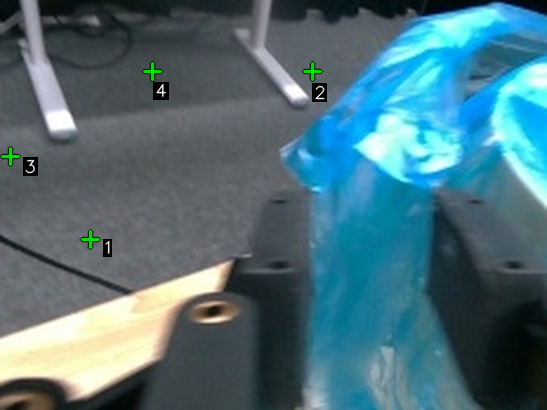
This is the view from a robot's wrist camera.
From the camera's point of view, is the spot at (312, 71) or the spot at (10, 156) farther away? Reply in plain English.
The spot at (312, 71) sits farther back.
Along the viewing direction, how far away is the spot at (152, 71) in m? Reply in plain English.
It's 1.74 m away.
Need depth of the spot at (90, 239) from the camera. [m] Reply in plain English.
I'd estimate 1.21 m.
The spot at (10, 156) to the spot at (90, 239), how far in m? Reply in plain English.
~0.35 m
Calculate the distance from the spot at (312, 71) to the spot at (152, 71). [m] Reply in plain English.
Estimated: 0.58 m.
